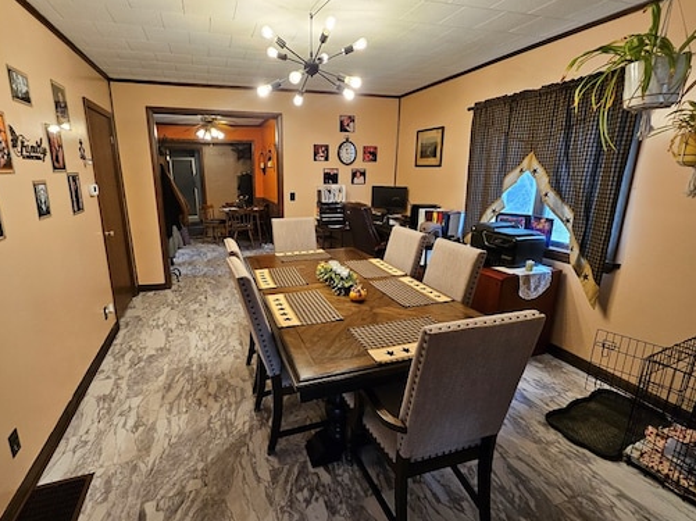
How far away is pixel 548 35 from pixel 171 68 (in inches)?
135

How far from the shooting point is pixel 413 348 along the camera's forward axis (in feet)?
4.93

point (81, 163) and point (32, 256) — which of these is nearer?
point (32, 256)

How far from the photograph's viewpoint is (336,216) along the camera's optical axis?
16.3 ft

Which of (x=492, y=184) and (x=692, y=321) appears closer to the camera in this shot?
(x=692, y=321)

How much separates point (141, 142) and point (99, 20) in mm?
1858

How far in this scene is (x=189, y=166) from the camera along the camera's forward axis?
28.0ft

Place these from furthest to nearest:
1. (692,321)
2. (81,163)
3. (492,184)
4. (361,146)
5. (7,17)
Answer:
(361,146) → (492,184) → (81,163) → (692,321) → (7,17)

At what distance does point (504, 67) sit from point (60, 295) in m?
4.02

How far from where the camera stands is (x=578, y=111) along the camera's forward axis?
273 cm

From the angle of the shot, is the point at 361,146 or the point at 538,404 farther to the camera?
the point at 361,146

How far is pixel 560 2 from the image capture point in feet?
7.61

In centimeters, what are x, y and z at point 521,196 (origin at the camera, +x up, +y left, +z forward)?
(59, -160, 342)

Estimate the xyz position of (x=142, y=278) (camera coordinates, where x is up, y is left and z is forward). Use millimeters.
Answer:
(-234, 2665, 4278)

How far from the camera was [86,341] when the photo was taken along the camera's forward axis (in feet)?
7.99

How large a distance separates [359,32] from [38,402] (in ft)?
10.5

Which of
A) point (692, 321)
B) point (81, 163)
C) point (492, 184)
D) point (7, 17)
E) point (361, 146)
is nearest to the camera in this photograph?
point (7, 17)

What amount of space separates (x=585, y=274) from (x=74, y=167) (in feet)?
13.0

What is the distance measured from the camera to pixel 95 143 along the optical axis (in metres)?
3.15

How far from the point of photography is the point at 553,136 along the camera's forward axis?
9.53ft

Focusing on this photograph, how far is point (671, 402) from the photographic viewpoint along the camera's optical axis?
93.6 inches

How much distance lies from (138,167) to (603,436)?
495 centimetres

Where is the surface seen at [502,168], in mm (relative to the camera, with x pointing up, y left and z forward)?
(847, -1406, 3380)
